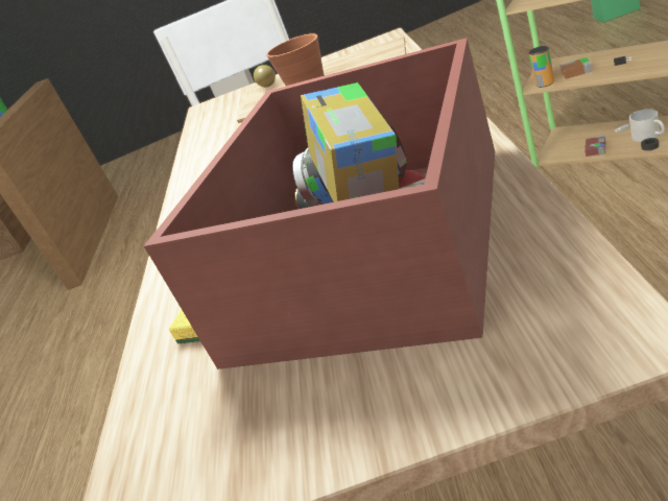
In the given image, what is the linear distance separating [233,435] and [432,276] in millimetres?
248

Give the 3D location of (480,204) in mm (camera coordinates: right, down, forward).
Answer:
(168, -53, 761)

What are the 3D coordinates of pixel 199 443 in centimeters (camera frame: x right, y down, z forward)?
(-13.1, 18.8, 66.4)

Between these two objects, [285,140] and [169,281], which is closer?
[169,281]

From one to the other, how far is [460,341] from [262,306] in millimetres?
202

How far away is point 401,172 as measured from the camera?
79.8cm

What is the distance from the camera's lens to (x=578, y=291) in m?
0.649

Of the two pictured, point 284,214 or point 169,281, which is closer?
point 284,214

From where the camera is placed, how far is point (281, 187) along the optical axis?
95.3 centimetres

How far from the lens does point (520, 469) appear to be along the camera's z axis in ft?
4.518

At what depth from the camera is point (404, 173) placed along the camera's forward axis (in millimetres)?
817

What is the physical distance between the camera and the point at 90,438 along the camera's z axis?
1988 mm

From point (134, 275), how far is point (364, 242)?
92.62 inches

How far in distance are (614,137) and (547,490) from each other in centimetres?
148.2

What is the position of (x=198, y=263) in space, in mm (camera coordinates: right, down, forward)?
(-133, 13, 670)

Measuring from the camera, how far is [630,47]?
2254mm

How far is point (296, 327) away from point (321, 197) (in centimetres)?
19.4

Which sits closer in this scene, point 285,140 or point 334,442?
point 334,442

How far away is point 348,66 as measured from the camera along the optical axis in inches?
46.62

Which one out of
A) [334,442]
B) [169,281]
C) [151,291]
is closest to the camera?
[334,442]

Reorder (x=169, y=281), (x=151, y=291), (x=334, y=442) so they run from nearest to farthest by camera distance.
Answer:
(x=334, y=442)
(x=169, y=281)
(x=151, y=291)

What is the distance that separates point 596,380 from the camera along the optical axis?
0.551 metres

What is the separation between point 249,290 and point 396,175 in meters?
0.186
